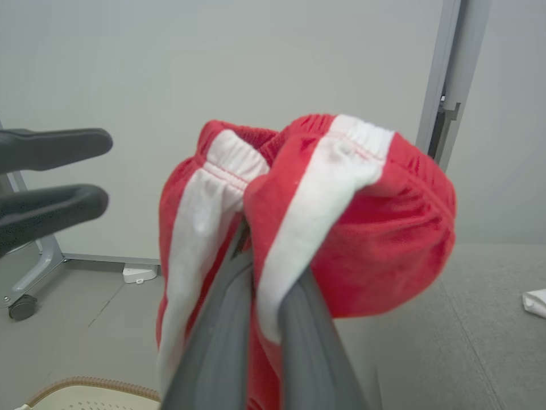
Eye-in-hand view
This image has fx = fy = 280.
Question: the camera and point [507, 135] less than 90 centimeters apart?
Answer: Yes

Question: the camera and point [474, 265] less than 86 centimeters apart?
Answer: Yes

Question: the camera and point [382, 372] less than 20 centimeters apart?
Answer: No

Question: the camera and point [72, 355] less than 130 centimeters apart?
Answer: Yes

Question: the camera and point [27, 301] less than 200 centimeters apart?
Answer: Yes

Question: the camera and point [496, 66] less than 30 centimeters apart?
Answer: No

